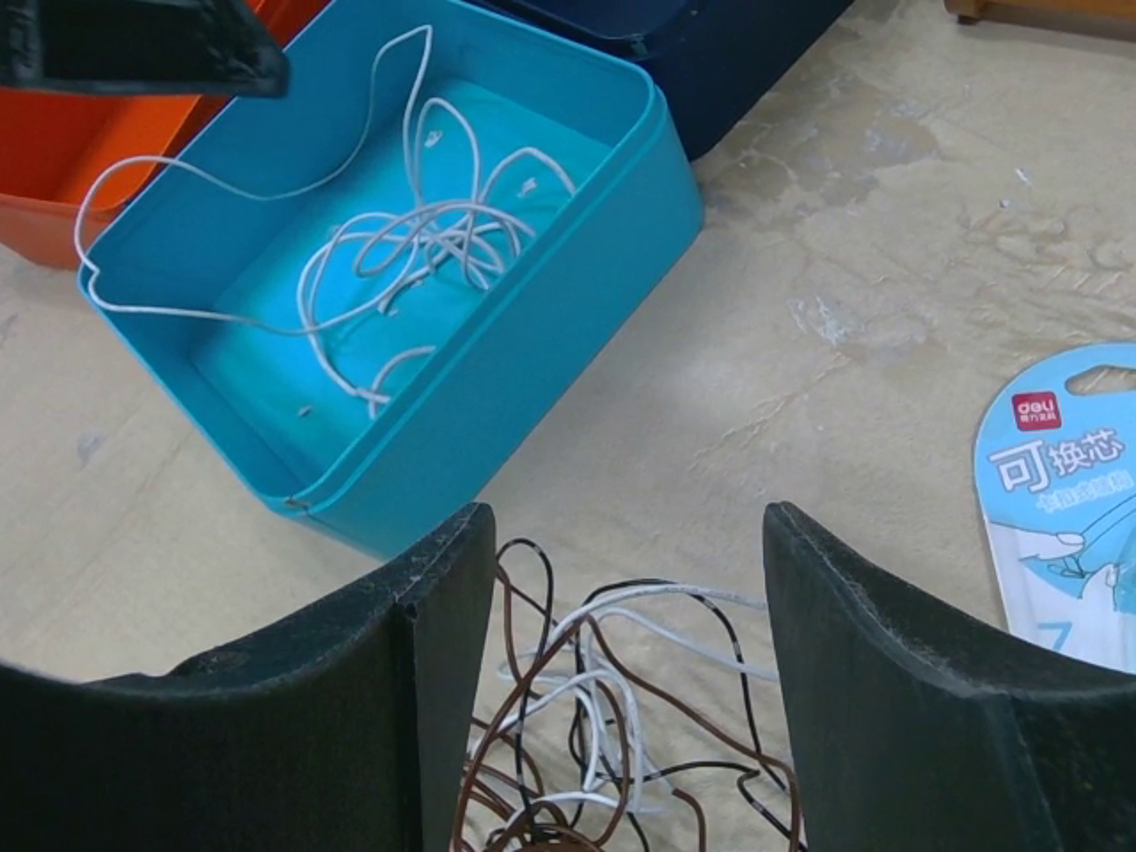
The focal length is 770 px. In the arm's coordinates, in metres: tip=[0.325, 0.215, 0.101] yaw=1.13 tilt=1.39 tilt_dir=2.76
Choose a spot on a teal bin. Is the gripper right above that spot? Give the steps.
Teal bin: pixel (199, 249)
Going straight down, the gripper lands at: (729, 628)
Offset right in the image ≈ -0.220 m
Offset up in the image ≈ 0.176 m
Image right, in the arm's axes = (cos(yaw), sin(yaw)) = (cos(1.13), sin(1.13)) = (0.427, 0.904)
Image up, in the arm's axes = (-sin(yaw), cos(yaw)) = (-0.904, 0.427)
Move = offset right · image right + offset up · image up = -0.220 · (0.427, 0.904) + 0.176 · (-0.904, 0.427) = (-0.253, -0.124) m
Goal = tip + move = (0.325, 0.215) + (-0.253, -0.124) = (0.072, 0.091) m
Length of the move = √((-0.253)² + (-0.124)²) = 0.282 m
Lined up (within 0.02 m)? 0.282 ≥ 0.02, so no
